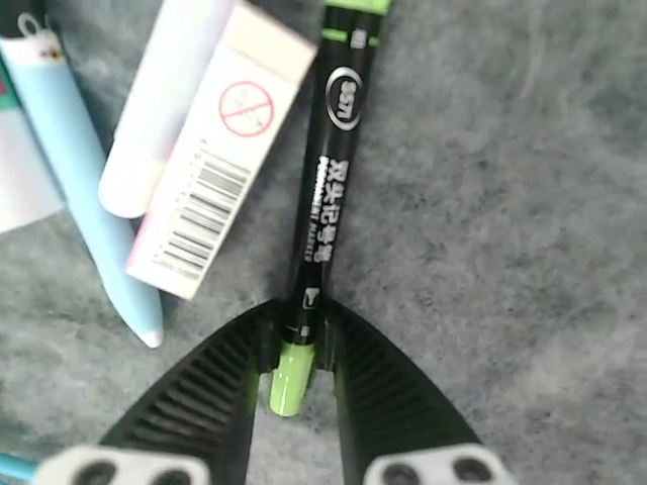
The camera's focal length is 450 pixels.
### Is the point at column 348, row 291 or the point at column 509, row 60 the nearer one?
the point at column 509, row 60

### Out of the point at column 320, row 458 and the point at column 246, row 24, which one is the farther away?
the point at column 320, row 458

### Tell me: the point at column 220, row 101 or the point at column 286, row 226, which is nearer the camera?
the point at column 220, row 101

### Does the point at column 493, row 89 sit beyond the 4 cm mark from the camera? Write 1 for yes and 0 for no.
1

### Give an estimate of the distance between the point at column 220, row 101 and the point at column 246, row 24.
1.4 cm

